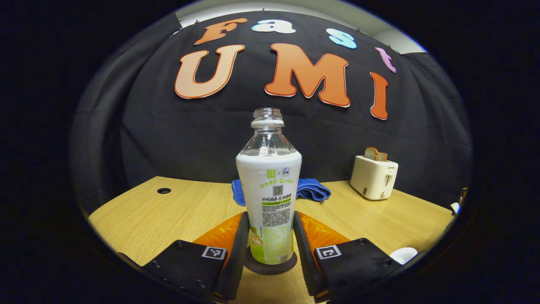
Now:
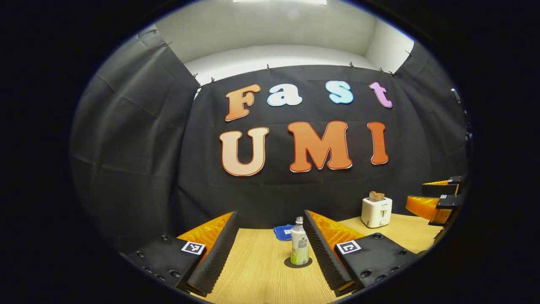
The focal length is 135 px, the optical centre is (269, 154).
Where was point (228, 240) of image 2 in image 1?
on the gripper
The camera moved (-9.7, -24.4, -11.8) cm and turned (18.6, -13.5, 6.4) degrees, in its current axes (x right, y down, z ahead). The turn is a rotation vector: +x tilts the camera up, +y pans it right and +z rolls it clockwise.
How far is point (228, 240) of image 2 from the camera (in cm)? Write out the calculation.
In image 1: it moves with the camera, so can't triangulate
Depth by eye: about 9.2 cm
